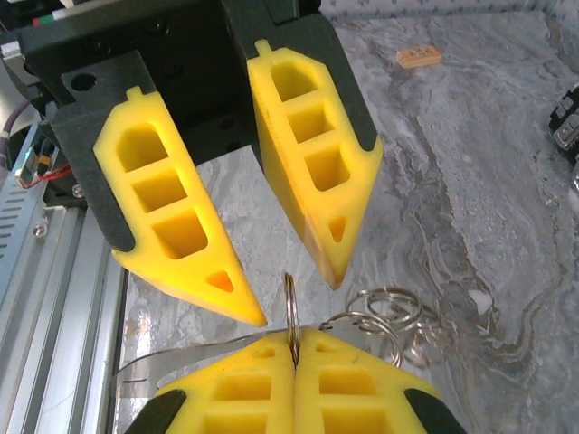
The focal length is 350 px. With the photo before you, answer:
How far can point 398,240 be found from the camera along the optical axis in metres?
0.331

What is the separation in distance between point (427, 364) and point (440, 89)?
0.379 meters

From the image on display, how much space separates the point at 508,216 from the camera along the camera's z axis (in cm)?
35.1

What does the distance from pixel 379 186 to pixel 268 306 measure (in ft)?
0.575

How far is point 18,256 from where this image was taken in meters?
0.309

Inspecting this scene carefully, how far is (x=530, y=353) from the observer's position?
0.269 metres

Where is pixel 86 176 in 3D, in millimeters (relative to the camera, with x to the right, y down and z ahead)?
(-49, -10, 83)

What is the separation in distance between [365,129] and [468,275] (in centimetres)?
26.6

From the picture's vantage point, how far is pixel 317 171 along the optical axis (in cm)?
9.6

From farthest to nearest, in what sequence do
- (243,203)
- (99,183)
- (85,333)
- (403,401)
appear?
(243,203) → (85,333) → (99,183) → (403,401)

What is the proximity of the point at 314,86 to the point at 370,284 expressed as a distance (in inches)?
9.21

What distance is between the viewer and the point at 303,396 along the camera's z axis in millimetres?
61

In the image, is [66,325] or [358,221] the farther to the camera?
[66,325]

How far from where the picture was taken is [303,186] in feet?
0.295

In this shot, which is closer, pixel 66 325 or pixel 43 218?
pixel 66 325

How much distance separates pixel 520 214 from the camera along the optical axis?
1.159ft

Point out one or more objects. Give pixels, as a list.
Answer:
- keyring (289, 303)

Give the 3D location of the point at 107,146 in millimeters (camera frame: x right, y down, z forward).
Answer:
(-44, -17, 85)
